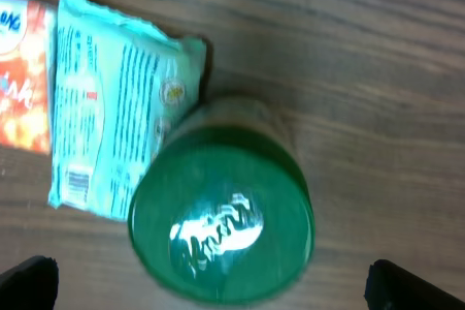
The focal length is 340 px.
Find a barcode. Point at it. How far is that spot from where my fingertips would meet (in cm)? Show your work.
Where the fingertips would meet: pixel (212, 275), depth ≈ 9.5 cm
Barcode: pixel (75, 186), depth ≈ 19.4 cm
Forward = object depth - fingertip depth = 19.4 - 9.5 = 9.9 cm
Right of the fingertips ≈ -8.0 cm
Down from the fingertips ≈ -1.5 cm
Straight-line distance = √(forward² + right² + down²) = √(9.9² + (-8.0)² + (-1.5)²) = 12.8 cm
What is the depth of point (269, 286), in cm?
11.9
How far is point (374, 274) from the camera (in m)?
0.091
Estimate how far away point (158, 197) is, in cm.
11.4
